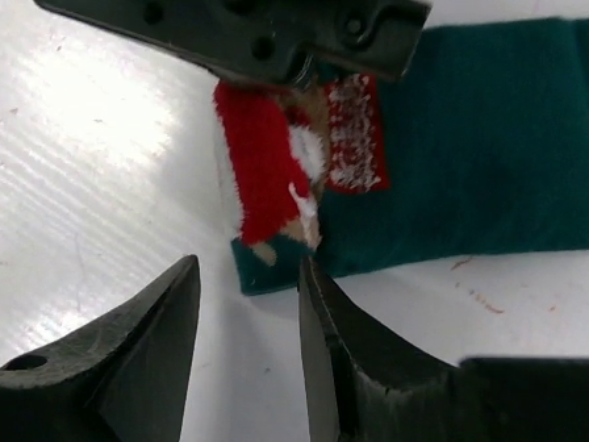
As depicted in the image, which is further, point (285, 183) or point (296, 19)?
point (285, 183)

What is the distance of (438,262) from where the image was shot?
185 mm

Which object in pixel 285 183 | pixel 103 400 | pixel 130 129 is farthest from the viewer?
pixel 130 129

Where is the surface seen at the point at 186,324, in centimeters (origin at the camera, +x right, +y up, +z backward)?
(-2.8, -2.6, -13.0)

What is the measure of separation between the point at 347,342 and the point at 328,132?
10.2 cm

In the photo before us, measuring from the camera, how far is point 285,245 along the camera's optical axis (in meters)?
0.169

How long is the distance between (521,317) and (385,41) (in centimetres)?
13.7

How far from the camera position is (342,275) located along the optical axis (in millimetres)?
181

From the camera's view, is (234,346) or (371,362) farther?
(234,346)

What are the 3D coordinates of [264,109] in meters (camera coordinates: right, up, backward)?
(-0.009, 0.034, -0.157)

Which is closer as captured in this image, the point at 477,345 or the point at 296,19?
the point at 296,19

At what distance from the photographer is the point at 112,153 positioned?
18.0 cm

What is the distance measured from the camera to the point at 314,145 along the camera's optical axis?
0.173 meters

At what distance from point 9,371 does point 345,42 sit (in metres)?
0.070

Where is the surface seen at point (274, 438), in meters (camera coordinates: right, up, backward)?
(-0.007, -0.072, -0.173)

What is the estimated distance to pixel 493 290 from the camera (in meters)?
0.186

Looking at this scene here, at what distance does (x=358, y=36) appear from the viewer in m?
0.082

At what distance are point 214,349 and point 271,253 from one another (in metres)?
0.039

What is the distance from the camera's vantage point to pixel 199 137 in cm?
18.3

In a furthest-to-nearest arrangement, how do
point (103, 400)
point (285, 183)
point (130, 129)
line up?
point (130, 129) → point (285, 183) → point (103, 400)

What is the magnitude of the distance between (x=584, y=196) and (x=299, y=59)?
0.464 ft

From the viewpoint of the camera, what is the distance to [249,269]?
171mm

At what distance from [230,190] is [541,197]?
10.8 centimetres
